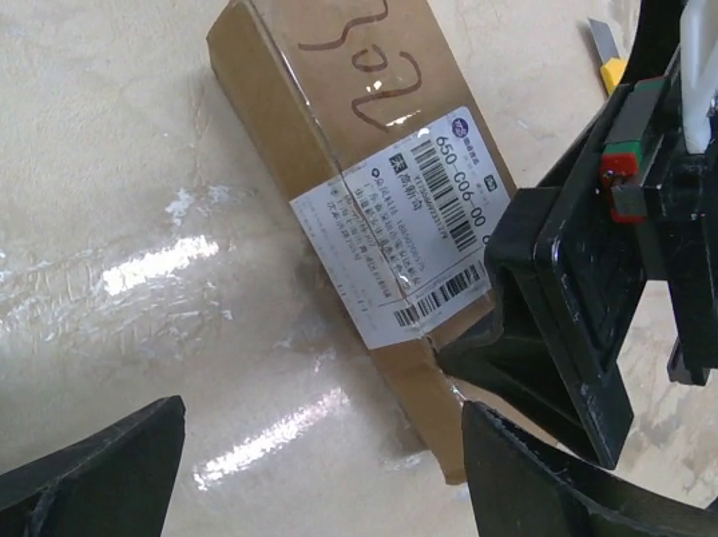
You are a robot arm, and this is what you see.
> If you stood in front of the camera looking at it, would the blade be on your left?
yes
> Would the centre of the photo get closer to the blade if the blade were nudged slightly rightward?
no
